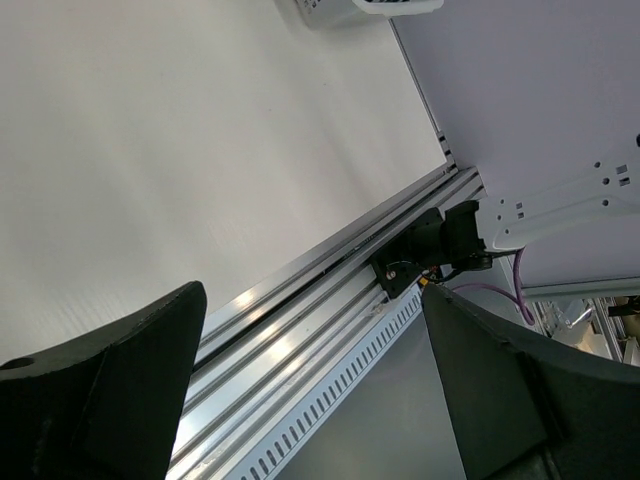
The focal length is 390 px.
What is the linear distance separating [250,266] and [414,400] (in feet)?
1.02

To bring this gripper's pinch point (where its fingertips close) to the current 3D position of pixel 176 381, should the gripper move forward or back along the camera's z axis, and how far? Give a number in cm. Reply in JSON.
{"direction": "back", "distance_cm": 3.1}

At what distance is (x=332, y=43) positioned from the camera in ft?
1.88

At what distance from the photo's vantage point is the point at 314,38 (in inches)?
21.61

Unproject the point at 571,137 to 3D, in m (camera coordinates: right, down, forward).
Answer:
(0.436, -0.185, 0.673)

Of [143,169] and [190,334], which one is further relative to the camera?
[143,169]

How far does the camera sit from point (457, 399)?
0.12m

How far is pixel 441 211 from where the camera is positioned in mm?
684

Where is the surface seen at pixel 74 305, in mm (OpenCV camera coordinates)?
(-192, 48, 301)

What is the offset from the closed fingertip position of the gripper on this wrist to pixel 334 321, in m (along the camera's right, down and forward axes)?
(0.018, 0.075, 0.324)

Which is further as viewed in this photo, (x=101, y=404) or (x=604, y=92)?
(x=604, y=92)

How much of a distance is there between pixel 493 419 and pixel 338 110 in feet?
1.70

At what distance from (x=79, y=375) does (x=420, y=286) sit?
0.57 meters

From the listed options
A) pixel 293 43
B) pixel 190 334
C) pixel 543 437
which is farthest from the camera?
pixel 293 43

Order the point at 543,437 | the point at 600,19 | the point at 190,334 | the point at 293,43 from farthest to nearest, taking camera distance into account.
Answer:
the point at 600,19 → the point at 293,43 → the point at 190,334 → the point at 543,437

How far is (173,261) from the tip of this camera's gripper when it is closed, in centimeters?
25.0

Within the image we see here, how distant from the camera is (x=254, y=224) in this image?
42.5cm

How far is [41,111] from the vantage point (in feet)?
1.02

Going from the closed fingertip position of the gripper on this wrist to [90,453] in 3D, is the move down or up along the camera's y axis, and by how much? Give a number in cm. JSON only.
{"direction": "down", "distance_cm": 2.1}

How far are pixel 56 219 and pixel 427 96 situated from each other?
2.341 feet

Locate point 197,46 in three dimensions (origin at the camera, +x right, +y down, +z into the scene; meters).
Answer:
(-0.134, -0.214, 0.419)

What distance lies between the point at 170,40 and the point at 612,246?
77.8cm

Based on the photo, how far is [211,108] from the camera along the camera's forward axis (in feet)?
1.36

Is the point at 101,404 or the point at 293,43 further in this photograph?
the point at 293,43

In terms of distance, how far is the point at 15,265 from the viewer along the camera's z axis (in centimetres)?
28.1

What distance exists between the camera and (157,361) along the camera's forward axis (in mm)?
104

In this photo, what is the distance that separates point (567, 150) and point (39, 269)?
78.2cm
